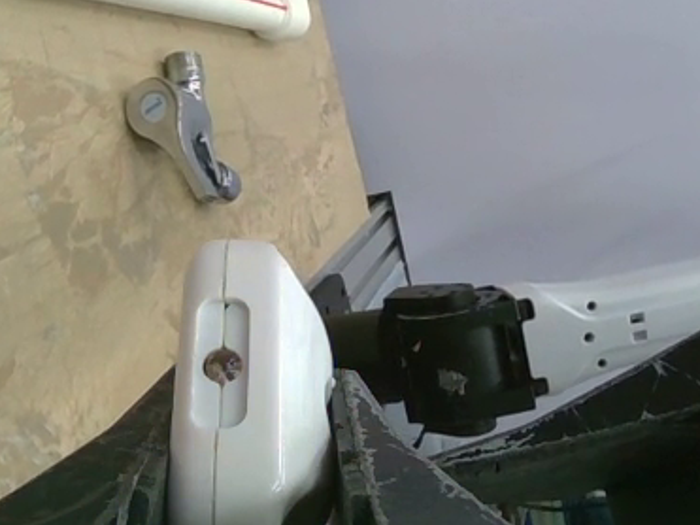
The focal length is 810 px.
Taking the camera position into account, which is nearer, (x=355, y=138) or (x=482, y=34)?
(x=482, y=34)

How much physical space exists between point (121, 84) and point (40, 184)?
0.087m

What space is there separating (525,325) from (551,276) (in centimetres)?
32.1

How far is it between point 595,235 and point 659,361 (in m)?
0.599

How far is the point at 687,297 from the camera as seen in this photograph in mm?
478

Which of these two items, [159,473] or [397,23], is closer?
[159,473]

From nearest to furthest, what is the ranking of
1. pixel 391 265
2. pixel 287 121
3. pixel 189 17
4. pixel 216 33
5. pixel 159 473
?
1. pixel 159 473
2. pixel 189 17
3. pixel 216 33
4. pixel 287 121
5. pixel 391 265

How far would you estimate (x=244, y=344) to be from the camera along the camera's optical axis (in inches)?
4.22

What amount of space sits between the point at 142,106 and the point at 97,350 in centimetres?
12.2

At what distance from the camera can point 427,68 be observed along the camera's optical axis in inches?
29.70

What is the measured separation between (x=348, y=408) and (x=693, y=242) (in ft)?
2.282

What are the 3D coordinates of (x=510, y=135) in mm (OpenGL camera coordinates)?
(147, 118, -754)

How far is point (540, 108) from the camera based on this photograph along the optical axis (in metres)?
0.740

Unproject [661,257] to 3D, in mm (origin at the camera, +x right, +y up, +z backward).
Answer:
(283, 5, -752)

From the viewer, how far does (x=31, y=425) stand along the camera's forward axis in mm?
299

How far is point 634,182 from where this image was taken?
2.421 feet

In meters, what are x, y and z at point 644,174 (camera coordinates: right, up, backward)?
(0.262, 0.079, -0.734)

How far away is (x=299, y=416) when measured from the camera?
0.343 feet

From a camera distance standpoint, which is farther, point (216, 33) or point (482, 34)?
point (482, 34)

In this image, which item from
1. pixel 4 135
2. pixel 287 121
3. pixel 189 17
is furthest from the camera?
pixel 287 121

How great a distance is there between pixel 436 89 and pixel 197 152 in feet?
1.313

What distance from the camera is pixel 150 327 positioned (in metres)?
0.385

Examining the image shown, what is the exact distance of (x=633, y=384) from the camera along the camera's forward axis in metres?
0.185
